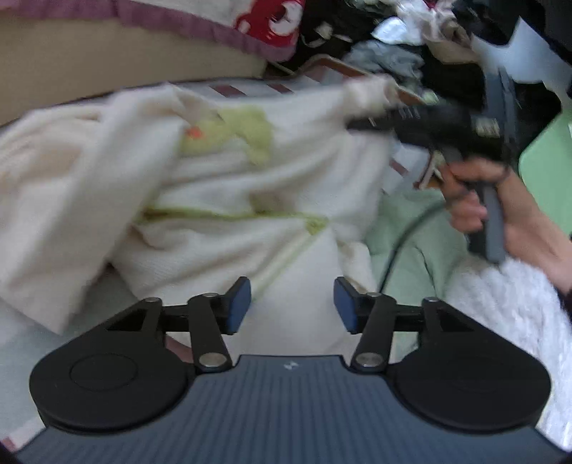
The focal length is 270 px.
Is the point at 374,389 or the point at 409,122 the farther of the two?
the point at 409,122

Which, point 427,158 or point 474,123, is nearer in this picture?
point 474,123

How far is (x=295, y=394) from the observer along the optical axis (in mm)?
52

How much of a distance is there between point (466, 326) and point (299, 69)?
0.894m

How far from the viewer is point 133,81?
1.282 feet

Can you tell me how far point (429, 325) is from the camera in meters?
0.074

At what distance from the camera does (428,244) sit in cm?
30.5

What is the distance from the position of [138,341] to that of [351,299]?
0.083m

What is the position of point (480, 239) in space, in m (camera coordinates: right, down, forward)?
(0.168, 0.011, 0.194)

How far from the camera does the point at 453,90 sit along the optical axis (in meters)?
0.608

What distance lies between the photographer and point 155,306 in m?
0.087

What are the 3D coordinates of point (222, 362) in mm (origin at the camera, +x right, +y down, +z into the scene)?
(-17, 35, 61)

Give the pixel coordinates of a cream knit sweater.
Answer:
(222,199)

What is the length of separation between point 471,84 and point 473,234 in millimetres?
670

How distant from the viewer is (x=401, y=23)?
1.820 ft

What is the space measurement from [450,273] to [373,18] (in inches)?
30.61

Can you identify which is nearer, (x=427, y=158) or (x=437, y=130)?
(x=437, y=130)

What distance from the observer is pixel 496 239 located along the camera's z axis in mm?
181
